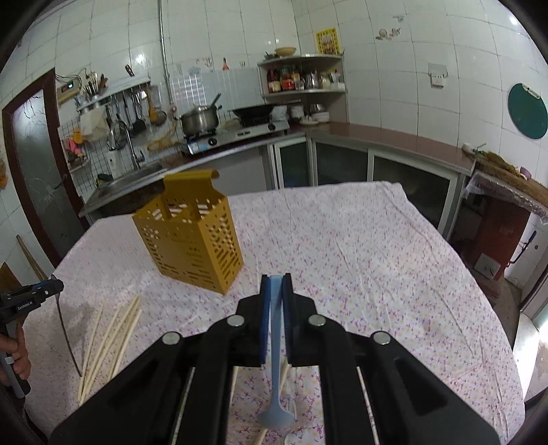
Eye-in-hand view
Estimate the camera's range to the holder at pixel x=192, y=233.
~255 millimetres
From the camera's point of view, how much farther is the table at pixel x=360, y=246 than the blue plastic utensil at pixel x=274, y=328?
~240 millimetres
What's the camera depth reading for the surface at x=371, y=97?
~1357 millimetres
Could you figure out which of the surface at x=298, y=88 and the surface at x=394, y=271 is farther away?
the surface at x=298, y=88
does the surface at x=253, y=103 sit closer to the lens than the surface at x=410, y=101 does
(yes/no)
no
Depth reading at the surface at x=272, y=120?
~1450 millimetres
